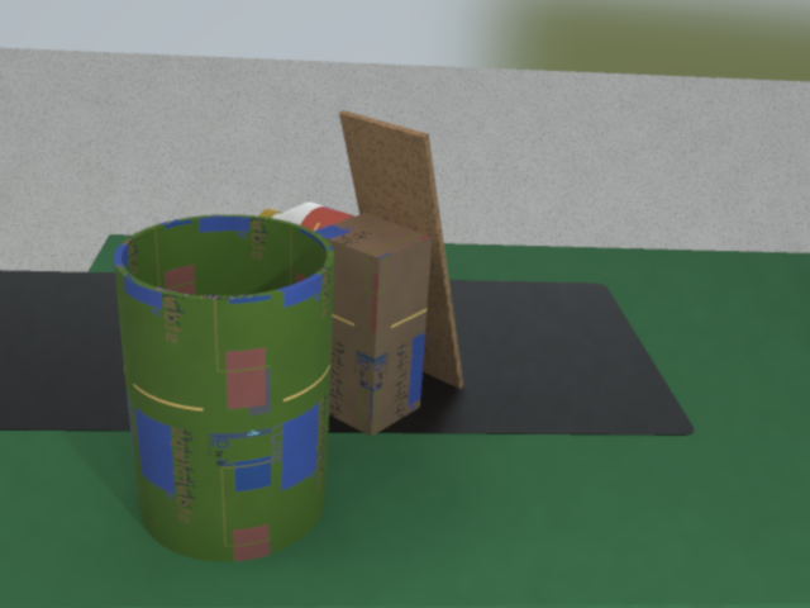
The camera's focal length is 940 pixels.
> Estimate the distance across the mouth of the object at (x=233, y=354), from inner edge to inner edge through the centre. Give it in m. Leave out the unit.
0.110
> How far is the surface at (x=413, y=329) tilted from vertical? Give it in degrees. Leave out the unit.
0
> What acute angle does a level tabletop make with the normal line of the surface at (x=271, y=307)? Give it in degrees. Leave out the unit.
0
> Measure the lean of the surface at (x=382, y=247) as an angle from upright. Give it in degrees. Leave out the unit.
90
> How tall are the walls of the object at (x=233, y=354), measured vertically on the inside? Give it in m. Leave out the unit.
0.163
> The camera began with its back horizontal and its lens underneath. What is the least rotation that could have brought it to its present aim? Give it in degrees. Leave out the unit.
64
